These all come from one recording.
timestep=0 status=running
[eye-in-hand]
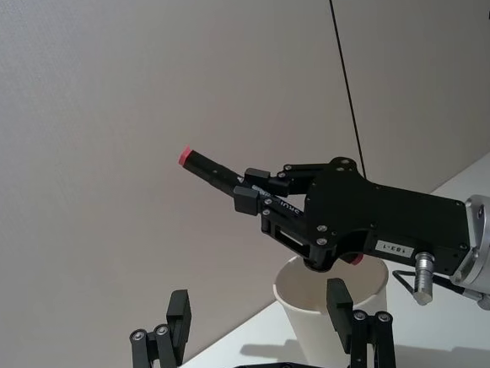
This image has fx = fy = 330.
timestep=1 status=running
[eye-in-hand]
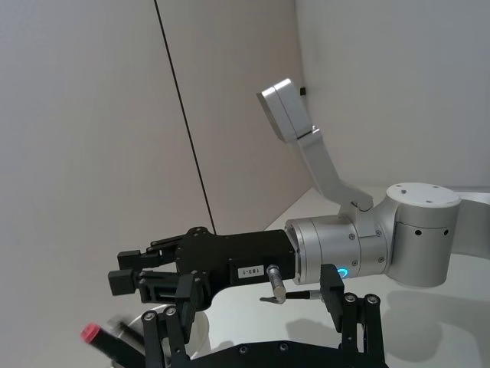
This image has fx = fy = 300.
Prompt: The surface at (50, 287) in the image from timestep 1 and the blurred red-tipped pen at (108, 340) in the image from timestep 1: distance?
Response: Around 0.129 metres.

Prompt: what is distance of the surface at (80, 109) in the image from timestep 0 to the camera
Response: Around 0.293 metres.

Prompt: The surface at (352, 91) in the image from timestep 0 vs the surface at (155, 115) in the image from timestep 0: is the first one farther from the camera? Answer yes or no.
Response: Yes.

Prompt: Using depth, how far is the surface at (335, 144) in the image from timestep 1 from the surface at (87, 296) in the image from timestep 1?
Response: Around 0.620 metres.

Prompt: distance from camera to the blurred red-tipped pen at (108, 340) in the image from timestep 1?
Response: Around 0.250 metres.

